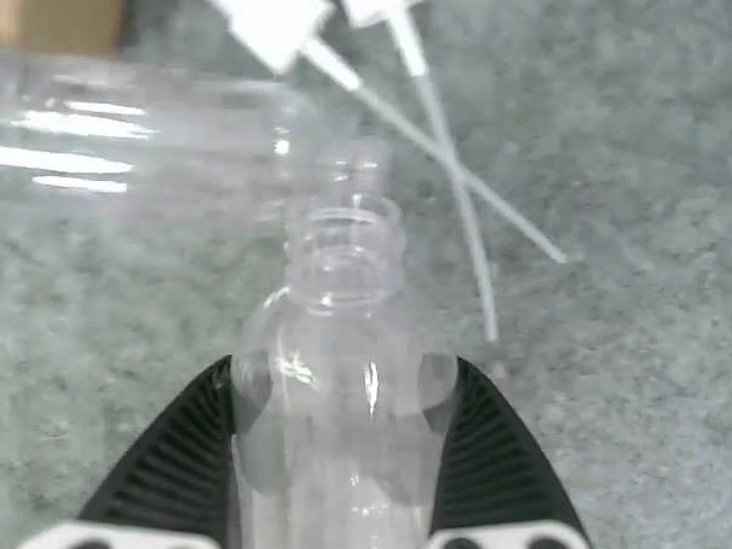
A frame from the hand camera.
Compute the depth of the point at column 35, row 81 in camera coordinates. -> 0.161 m
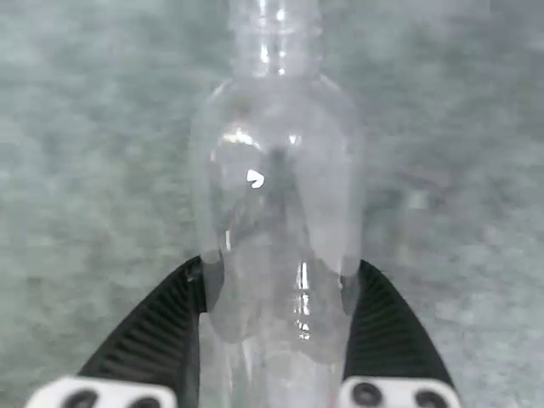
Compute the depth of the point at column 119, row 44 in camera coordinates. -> 0.104 m
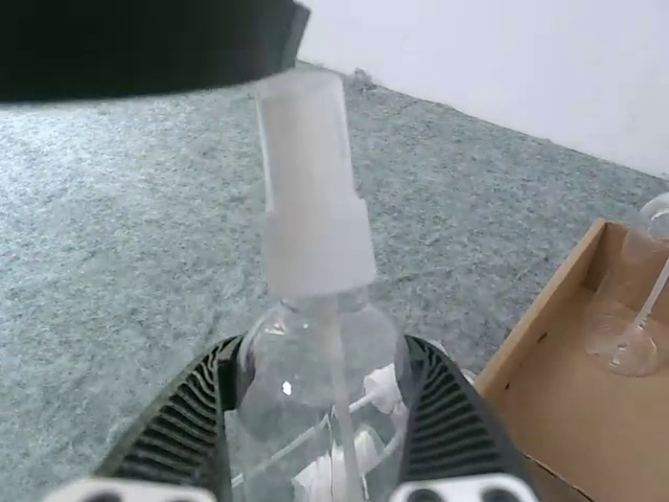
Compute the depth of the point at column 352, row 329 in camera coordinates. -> 0.113 m
